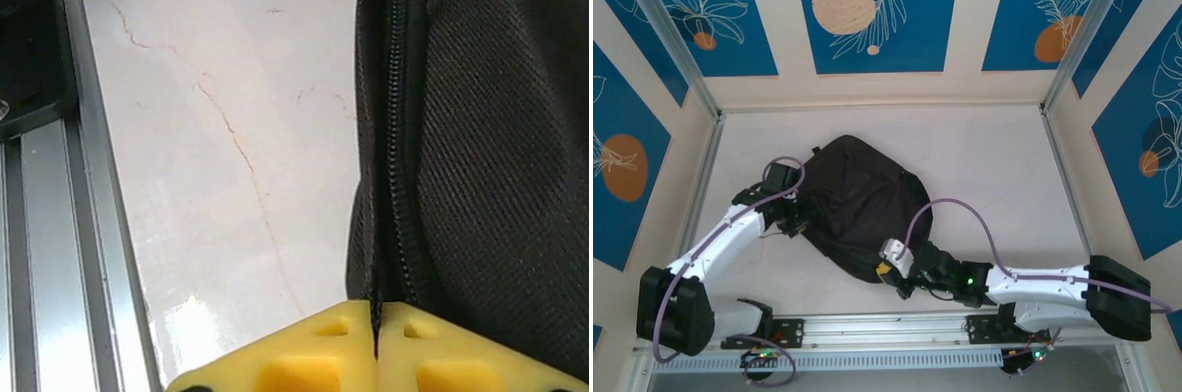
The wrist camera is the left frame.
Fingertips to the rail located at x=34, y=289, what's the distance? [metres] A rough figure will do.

0.18 metres

